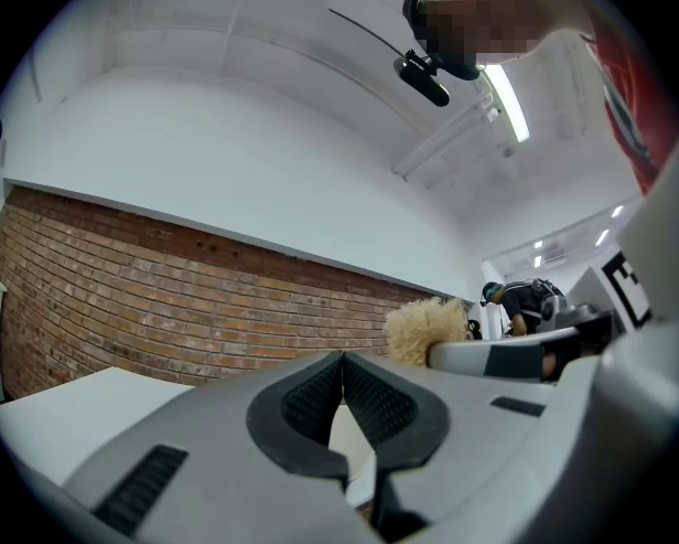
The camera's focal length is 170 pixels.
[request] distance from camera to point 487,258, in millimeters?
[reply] approximately 2277 mm
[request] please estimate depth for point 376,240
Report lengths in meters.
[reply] approximately 1.250 m
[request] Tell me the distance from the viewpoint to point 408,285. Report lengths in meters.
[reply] approximately 1.399 m
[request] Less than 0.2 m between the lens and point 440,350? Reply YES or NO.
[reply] YES
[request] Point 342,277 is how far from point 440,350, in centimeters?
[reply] approximately 104.4 cm
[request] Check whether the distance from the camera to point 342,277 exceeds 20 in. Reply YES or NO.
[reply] YES
